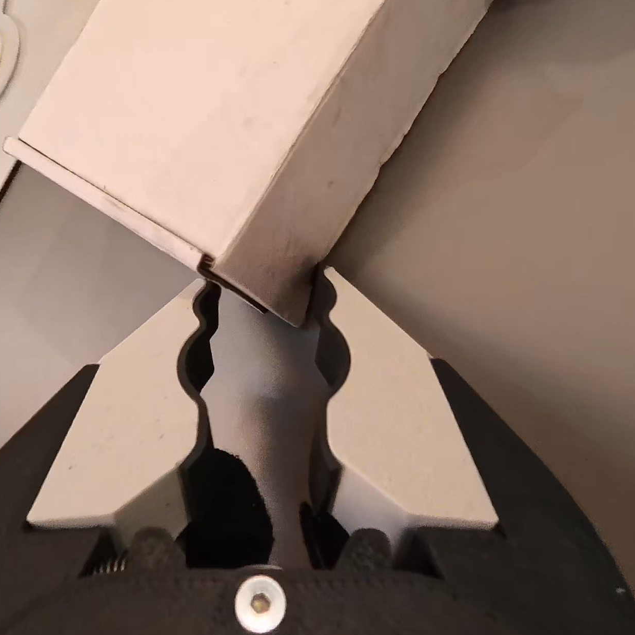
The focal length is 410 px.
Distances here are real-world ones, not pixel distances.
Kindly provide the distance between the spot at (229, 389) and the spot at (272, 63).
about 109 mm
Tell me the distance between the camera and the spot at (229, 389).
about 155 mm
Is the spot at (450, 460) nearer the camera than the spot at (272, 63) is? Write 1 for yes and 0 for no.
1
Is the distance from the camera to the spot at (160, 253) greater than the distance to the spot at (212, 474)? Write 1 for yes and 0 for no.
1
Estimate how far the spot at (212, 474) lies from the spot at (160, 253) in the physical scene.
about 97 mm
